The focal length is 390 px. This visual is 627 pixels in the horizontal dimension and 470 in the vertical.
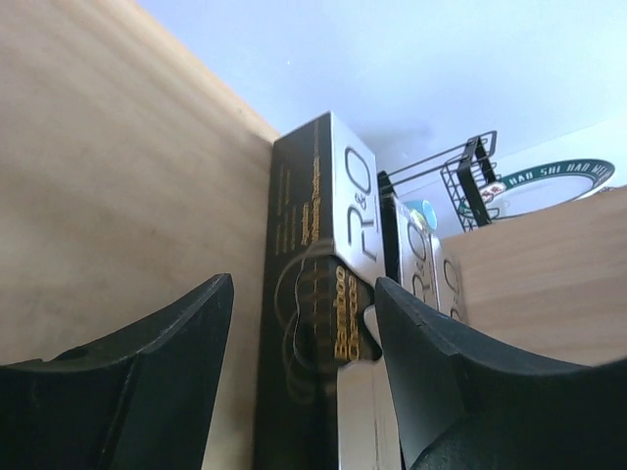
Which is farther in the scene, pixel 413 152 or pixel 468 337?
pixel 413 152

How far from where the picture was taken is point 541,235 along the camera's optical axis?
268 mm

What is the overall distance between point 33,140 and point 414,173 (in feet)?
1.991

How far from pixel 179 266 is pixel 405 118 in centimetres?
51.8

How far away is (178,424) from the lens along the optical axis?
92mm

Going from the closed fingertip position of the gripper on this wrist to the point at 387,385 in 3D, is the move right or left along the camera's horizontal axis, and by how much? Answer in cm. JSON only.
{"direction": "right", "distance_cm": 3.7}

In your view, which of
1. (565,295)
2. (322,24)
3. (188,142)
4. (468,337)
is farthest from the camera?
(322,24)

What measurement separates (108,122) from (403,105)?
19.02 inches

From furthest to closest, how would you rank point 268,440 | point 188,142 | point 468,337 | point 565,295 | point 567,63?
point 567,63 → point 565,295 → point 188,142 → point 268,440 → point 468,337

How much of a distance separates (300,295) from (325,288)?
0.043 ft

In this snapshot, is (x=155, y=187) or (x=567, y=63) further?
(x=567, y=63)

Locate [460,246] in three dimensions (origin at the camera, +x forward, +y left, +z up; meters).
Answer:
(0.304, -0.123, -0.006)

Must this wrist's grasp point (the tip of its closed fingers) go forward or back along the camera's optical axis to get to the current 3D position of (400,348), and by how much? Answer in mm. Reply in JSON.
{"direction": "back", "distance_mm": 39}

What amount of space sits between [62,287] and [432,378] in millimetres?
107

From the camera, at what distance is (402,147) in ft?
2.199

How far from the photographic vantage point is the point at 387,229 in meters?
0.231

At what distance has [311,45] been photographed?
42.9 centimetres

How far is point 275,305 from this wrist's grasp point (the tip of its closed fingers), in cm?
3.0

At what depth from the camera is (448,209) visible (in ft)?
2.307

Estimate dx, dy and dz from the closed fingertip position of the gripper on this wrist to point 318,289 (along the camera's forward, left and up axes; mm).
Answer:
(13, -7, -3)

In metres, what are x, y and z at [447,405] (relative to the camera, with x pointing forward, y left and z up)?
(0.074, -0.027, -0.032)

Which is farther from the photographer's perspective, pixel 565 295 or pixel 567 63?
pixel 567 63

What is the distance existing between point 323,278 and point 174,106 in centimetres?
10.2

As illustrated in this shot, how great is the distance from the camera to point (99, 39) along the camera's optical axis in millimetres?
151

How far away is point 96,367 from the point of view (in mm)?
60

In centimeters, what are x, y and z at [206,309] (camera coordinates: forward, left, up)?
(11.6, 3.0, -2.2)

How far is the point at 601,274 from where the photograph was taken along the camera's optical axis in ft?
0.767
